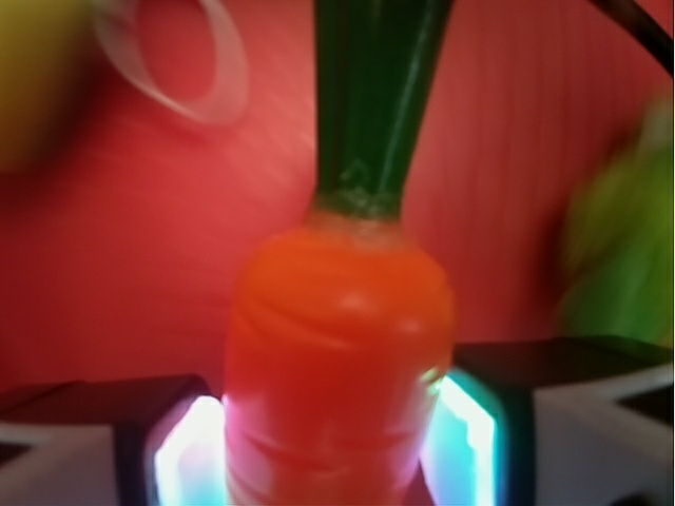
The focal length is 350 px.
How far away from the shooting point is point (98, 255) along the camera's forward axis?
0.101m

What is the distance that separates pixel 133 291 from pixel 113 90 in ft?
0.198

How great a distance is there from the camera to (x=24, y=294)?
0.328ft

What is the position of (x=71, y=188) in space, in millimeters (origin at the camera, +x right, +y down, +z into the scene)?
(-74, -21, 99)

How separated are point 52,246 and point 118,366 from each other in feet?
0.136

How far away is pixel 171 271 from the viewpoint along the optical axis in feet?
0.339

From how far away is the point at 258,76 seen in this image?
102mm

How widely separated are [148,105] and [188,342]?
0.234ft

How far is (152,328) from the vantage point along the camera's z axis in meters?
0.104

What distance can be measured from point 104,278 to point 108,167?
0.033m

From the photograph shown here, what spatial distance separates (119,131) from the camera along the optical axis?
0.326ft

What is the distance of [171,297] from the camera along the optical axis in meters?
0.104

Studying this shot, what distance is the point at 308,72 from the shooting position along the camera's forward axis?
4.04 inches

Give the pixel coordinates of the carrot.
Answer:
[338, 348]

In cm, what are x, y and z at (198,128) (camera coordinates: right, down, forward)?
(-3.6, -3.8, 10.1)
